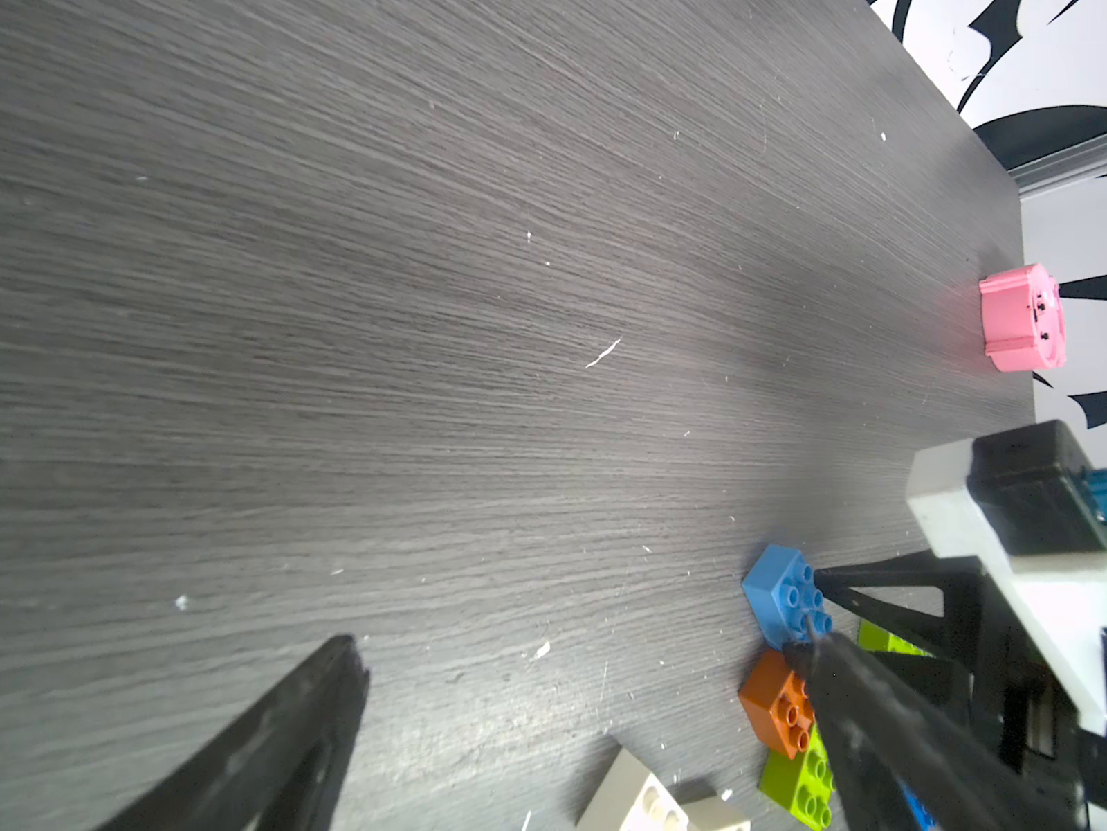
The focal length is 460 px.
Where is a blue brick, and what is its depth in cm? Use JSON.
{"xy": [784, 598], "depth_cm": 23.4}
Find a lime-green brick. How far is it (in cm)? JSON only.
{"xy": [793, 783], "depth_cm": 22.7}
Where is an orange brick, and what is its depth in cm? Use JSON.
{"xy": [775, 699], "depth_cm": 22.5}
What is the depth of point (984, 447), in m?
0.155
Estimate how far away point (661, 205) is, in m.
0.235
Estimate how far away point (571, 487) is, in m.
0.192
